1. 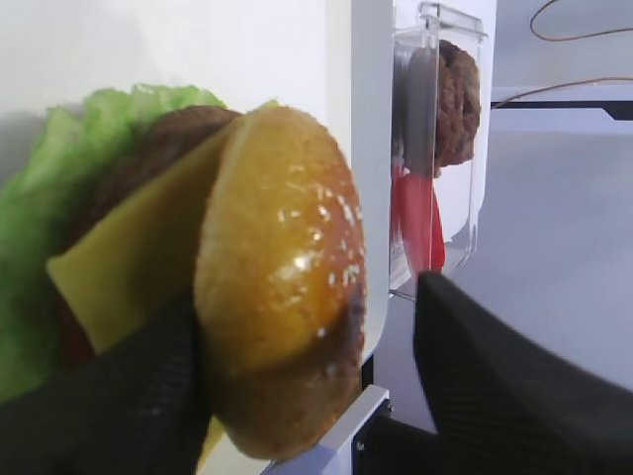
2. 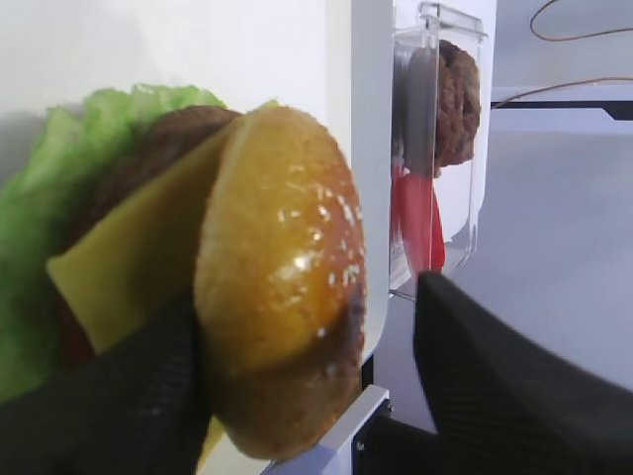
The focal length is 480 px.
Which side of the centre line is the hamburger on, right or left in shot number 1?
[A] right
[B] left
B

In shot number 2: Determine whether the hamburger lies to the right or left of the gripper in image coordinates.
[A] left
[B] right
A

